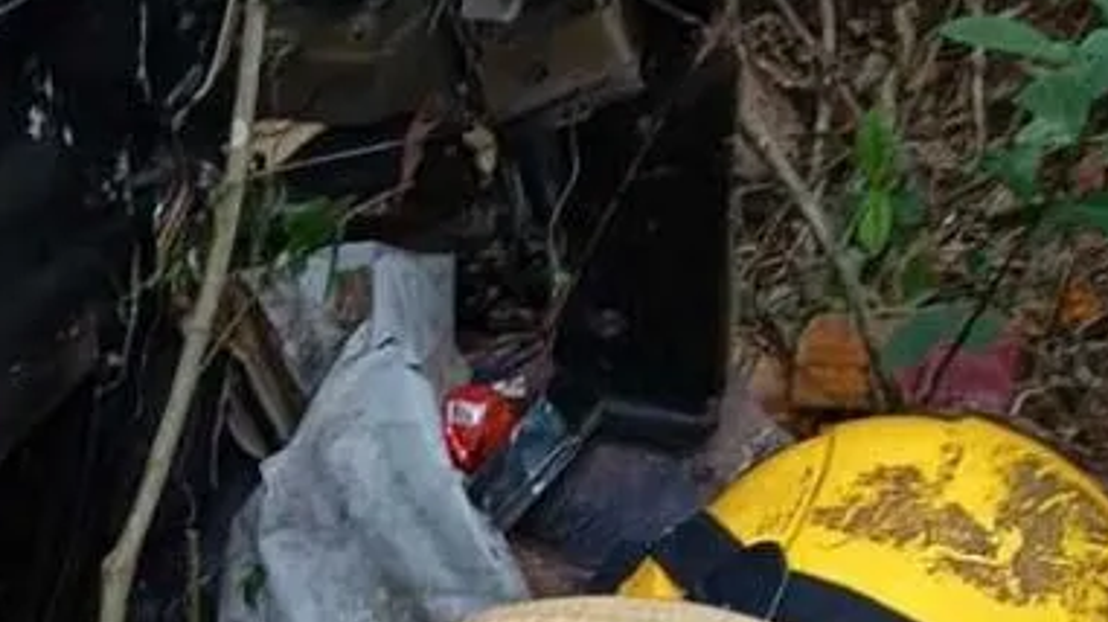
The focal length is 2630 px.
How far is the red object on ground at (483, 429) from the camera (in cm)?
320.7
